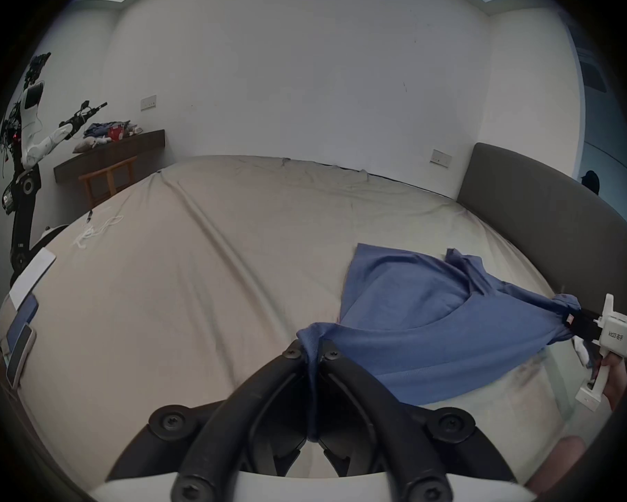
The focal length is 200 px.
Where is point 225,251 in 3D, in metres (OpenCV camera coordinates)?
(-0.163, 0.001, 0.341)

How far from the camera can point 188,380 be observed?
0.154 m

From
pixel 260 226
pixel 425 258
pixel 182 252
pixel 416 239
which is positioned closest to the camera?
pixel 182 252

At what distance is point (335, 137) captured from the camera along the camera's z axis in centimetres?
108.4

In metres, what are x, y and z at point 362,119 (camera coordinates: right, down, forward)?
(0.296, -0.804, 1.007)

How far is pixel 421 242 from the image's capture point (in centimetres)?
49.5

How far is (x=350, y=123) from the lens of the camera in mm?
1027

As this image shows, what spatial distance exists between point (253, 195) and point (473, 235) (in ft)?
2.838

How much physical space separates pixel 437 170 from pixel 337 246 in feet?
4.066

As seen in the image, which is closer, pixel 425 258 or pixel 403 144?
pixel 425 258

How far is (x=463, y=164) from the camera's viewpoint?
1.084m

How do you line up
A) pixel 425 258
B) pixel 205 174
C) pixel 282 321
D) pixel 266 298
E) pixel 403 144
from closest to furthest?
1. pixel 282 321
2. pixel 266 298
3. pixel 425 258
4. pixel 205 174
5. pixel 403 144

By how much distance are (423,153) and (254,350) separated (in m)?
1.431

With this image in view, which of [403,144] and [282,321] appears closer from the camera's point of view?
[282,321]

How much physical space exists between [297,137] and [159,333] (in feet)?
3.989

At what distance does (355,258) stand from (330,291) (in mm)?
107

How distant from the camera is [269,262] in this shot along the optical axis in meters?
0.338

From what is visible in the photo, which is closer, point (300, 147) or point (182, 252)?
point (182, 252)

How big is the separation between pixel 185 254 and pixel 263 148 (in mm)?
1048

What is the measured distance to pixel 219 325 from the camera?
221 millimetres

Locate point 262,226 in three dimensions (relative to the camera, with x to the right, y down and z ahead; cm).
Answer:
(-11.5, -5.6, 43.5)

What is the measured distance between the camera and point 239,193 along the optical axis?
583 mm

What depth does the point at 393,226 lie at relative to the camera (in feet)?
1.797
